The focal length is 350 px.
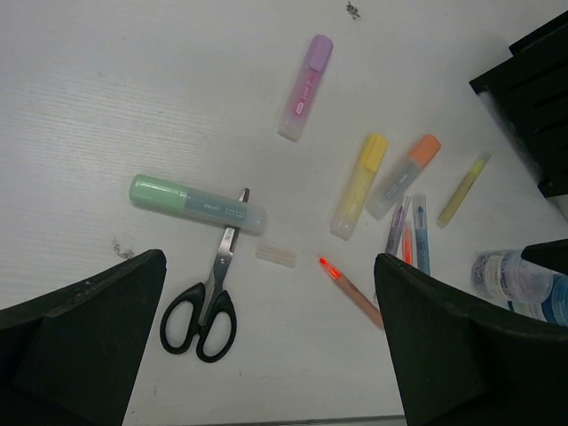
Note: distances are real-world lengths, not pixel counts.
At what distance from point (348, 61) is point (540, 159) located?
27.4 cm

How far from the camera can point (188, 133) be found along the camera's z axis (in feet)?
1.04

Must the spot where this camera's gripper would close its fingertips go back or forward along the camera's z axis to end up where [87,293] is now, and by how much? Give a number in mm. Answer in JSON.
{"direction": "back", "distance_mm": 54}

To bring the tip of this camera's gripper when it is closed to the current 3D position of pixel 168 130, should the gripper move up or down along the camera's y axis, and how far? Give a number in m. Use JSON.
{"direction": "up", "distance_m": 0.097}

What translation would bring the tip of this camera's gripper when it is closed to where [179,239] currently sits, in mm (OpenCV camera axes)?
(-83, 1, 156)

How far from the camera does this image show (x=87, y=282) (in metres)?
0.10

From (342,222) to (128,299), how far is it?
0.850 feet

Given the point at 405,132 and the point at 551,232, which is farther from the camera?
the point at 551,232

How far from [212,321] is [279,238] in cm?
9.7

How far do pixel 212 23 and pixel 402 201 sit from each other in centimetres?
26.9

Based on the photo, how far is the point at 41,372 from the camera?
0.243ft

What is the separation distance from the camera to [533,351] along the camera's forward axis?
5.5cm

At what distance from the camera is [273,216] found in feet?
1.10

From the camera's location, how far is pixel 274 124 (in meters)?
0.35

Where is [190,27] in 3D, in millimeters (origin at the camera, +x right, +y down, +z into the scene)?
(-86, -183, 330)

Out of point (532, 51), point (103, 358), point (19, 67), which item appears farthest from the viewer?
point (532, 51)

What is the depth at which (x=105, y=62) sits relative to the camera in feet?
0.99

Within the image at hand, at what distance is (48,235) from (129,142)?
10.0cm

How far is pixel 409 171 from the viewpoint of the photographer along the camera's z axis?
373 mm

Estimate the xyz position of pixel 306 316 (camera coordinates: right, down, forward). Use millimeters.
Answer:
(25, 94, 334)

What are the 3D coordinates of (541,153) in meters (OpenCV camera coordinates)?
(0.323, -0.081, 0.423)

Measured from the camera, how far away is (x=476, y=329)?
72 mm

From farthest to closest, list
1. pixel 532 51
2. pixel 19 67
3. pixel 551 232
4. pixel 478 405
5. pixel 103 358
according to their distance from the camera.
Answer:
pixel 551 232, pixel 532 51, pixel 19 67, pixel 103 358, pixel 478 405

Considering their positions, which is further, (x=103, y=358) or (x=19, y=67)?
(x=19, y=67)

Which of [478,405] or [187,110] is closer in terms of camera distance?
[478,405]

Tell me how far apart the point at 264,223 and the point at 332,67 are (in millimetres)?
189

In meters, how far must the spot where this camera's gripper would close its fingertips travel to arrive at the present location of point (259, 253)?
0.18
